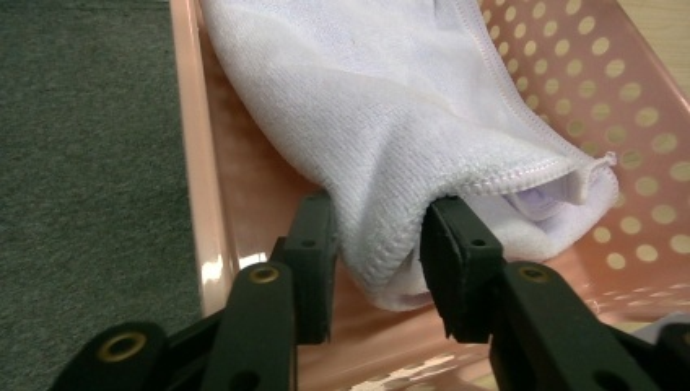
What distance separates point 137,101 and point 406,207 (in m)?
1.041

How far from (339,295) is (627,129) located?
0.169 m

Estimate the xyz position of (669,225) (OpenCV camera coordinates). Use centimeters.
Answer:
(15.6, 1.4, 16.8)

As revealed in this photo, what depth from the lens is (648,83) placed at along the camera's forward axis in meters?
0.170

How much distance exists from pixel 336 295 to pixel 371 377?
0.039 metres

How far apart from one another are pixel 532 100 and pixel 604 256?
0.102m

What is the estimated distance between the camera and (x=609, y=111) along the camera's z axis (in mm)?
186

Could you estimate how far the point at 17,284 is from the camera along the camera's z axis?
71.2 cm

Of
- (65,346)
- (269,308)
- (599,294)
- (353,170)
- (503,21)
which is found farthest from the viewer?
(65,346)

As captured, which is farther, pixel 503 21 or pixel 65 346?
pixel 65 346

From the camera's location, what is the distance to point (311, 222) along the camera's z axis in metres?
0.085

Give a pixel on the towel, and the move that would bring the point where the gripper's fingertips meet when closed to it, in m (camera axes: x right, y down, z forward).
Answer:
[391, 105], offset (0.004, -0.035, -0.007)

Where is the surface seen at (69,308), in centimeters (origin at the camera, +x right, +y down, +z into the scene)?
(-56.8, 23.2, 72.0)

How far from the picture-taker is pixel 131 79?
3.112 ft

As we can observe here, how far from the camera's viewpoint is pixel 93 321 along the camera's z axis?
0.723 metres

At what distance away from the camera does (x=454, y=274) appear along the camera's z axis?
77mm

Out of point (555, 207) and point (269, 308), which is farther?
point (555, 207)

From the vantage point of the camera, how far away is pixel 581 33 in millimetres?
195
